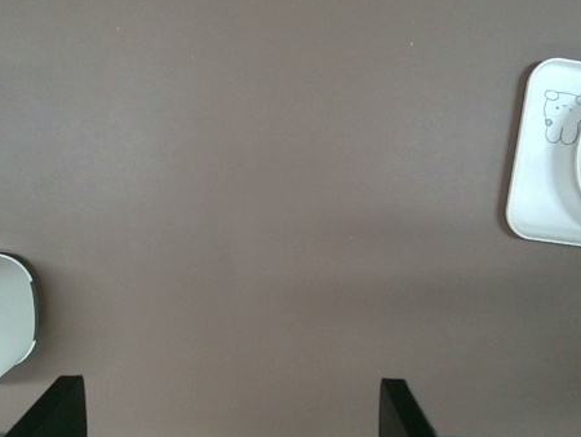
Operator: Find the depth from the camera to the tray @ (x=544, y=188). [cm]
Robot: 63.5 centimetres
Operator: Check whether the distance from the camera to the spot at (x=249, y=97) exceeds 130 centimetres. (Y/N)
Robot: N
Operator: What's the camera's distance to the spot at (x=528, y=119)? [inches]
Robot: 24.7 inches
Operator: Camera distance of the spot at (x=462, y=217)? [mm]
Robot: 628 millimetres
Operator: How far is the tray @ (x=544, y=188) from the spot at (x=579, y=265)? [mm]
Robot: 111 millimetres
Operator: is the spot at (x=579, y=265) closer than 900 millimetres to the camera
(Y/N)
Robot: Y
